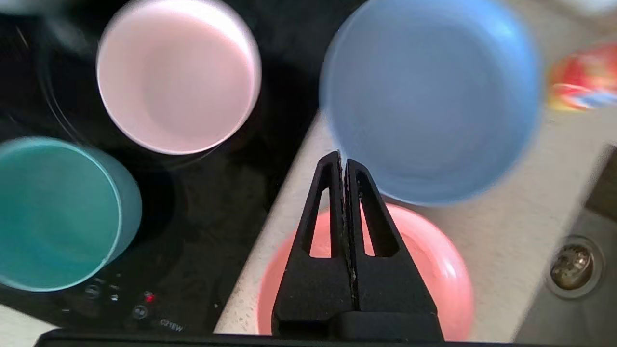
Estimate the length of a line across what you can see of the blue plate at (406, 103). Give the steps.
True size ≈ 21.4 cm
Edges: (320, 103), (543, 103)
Apparent size = 543 - 320 = 223 px
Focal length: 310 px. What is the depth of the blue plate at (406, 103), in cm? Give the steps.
Distance from the camera = focal length · true size / apparent size = 310 · 21.4 / 223 = 29.7 cm
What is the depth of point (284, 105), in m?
0.298
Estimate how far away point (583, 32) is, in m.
0.317
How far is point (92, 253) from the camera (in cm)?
28.0
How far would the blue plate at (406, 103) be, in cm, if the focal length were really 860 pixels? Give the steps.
Distance from the camera = focal length · true size / apparent size = 860 · 21.4 / 223 = 82.5 cm
